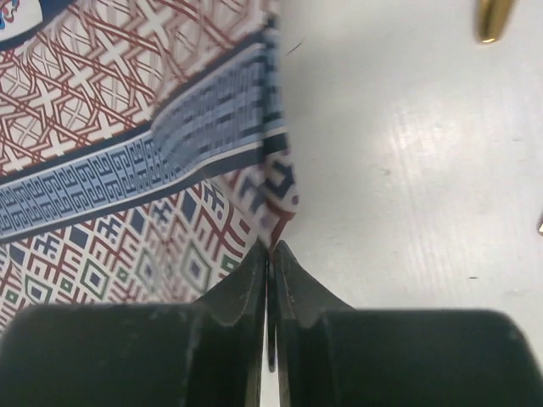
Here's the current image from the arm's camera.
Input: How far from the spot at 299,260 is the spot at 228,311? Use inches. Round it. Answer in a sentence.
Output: The 3D distance between the spot at 228,311 and the spot at 299,260 comes to 6 in.
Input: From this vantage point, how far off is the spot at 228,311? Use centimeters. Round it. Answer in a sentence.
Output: From where the picture was taken, the spot at 228,311 is about 7 cm away.
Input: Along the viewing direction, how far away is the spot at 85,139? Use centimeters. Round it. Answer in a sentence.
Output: The spot at 85,139 is at a depth of 23 cm.
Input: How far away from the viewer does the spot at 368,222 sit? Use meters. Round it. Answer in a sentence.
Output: The camera sees the spot at 368,222 at a depth of 0.20 m.
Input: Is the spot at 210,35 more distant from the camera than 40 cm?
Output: No
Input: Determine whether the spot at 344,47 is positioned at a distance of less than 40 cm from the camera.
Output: Yes
